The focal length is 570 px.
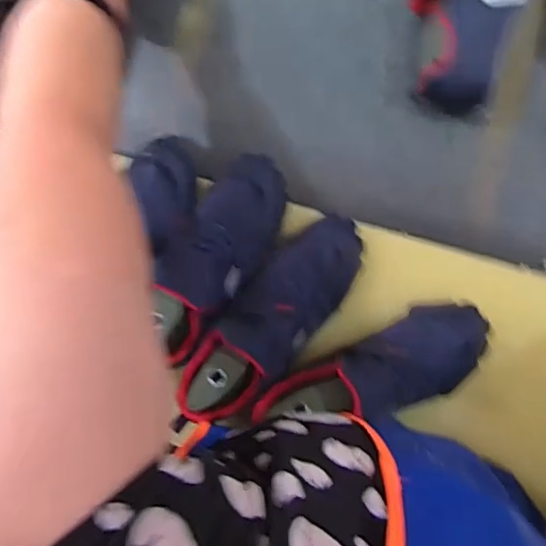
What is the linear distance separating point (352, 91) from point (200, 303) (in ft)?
0.988

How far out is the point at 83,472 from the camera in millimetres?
202

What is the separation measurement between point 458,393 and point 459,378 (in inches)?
0.61

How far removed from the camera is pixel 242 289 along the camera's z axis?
20.92 inches

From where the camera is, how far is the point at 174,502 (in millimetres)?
206

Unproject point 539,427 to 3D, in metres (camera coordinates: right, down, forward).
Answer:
(0.249, 0.145, 0.531)

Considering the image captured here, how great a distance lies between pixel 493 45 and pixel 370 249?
0.228 meters

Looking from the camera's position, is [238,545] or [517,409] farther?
[517,409]

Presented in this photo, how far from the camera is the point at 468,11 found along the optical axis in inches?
21.47

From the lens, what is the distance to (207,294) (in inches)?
19.85

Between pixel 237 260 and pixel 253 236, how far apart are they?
0.097ft

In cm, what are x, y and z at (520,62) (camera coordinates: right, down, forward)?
(25.9, -22.0, 59.3)

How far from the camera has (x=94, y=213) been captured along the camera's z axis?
0.294 m

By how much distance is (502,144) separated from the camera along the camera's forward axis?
597mm

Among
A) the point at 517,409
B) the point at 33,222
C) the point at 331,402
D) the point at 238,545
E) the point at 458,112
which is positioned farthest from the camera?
the point at 458,112

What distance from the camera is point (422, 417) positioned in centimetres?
53.7

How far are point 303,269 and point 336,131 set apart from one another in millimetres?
189

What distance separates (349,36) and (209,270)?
32.2 centimetres

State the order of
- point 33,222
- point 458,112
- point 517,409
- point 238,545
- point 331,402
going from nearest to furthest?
point 238,545, point 33,222, point 331,402, point 517,409, point 458,112

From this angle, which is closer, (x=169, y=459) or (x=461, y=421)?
(x=169, y=459)

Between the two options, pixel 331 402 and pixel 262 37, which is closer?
pixel 331 402

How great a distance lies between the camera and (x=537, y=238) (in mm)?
592

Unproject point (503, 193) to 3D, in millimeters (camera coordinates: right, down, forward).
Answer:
(243, -84, 598)
